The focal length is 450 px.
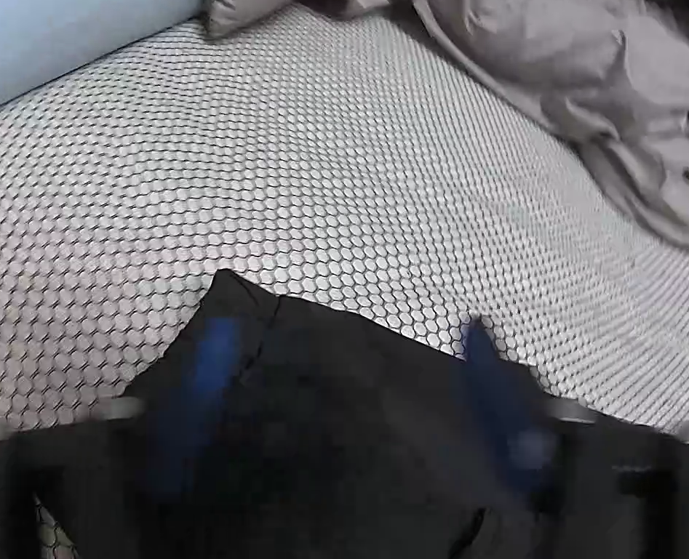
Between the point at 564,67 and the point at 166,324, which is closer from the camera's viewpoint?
the point at 166,324

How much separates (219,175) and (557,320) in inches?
10.30

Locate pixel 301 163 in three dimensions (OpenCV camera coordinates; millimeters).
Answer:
(-30, -82, 305)

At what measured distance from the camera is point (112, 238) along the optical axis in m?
0.226

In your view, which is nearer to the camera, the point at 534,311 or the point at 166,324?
the point at 166,324

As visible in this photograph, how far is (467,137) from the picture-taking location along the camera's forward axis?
1.289ft

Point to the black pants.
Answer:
(356,475)

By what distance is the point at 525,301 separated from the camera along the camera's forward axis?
306 mm

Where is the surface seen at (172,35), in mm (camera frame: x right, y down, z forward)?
(-158, -216, 337)

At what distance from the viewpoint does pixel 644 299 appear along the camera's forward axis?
0.358 meters

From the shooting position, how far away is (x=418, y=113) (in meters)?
0.389

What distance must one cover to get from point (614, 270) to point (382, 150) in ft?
0.805

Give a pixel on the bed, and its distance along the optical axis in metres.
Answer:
(283,183), 0.290 metres

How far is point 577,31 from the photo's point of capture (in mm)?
389

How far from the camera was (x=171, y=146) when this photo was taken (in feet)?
0.899

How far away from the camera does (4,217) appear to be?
7.91 inches

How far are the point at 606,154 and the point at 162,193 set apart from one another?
44.9cm

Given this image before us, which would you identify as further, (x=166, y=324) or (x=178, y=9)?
(x=178, y=9)

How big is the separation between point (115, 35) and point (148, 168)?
14.2cm
